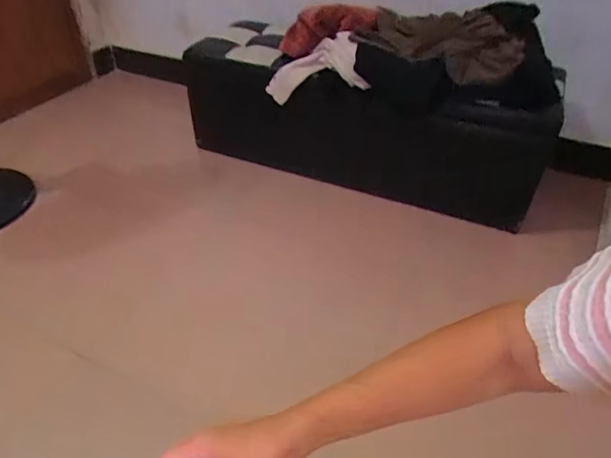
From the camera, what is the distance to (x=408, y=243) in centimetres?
156.8

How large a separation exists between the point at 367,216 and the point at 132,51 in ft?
5.537

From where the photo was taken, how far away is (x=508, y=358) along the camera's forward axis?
399mm

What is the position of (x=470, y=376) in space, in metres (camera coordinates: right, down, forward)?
(0.147, 0.132, 0.399)

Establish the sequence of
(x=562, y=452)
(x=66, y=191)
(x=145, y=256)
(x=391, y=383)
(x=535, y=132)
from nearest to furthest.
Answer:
(x=391, y=383), (x=562, y=452), (x=535, y=132), (x=66, y=191), (x=145, y=256)

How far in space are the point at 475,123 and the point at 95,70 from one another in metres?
2.067

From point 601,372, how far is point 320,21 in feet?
4.254

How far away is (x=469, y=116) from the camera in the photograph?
123.4 centimetres

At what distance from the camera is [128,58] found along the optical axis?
2.438 m

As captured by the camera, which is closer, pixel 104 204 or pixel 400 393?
pixel 400 393

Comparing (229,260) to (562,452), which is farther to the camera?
(229,260)

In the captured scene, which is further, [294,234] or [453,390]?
[294,234]

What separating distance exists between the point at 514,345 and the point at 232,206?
1.554 m

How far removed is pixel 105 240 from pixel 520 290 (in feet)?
5.368

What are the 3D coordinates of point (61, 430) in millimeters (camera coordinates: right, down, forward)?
(-531, 438, 974)

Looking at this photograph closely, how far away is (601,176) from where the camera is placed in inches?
59.52

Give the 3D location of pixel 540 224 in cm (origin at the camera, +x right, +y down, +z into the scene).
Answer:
(74.7, -1.4, 142.2)

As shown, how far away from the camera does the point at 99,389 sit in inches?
39.10

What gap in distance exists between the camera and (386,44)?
1228mm

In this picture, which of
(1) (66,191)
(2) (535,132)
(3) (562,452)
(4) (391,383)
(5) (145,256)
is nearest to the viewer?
(4) (391,383)

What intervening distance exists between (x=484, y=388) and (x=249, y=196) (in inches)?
57.76

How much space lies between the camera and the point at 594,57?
133.2 centimetres

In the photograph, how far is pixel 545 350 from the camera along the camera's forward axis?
333 mm
